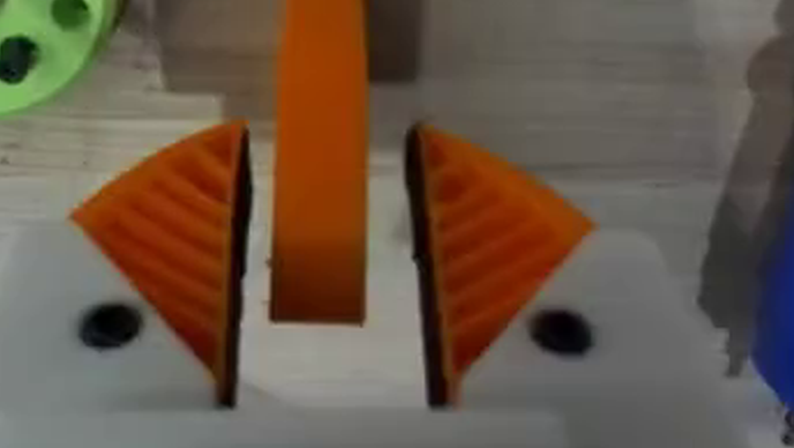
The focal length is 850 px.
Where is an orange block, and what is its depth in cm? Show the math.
Position in the image: (317, 269)
Edge pixels: (278, 144), (366, 147)
Apparent span = √((366 - 278)² + (147 - 144)²) = 88 px
Real span ≈ 2.0 cm
Distance = focal length · real span / apparent span = 850 · 2.0 / 88 = 19.3 cm
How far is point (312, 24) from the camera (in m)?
0.207
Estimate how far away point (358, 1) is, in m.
0.213
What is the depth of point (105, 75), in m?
0.241
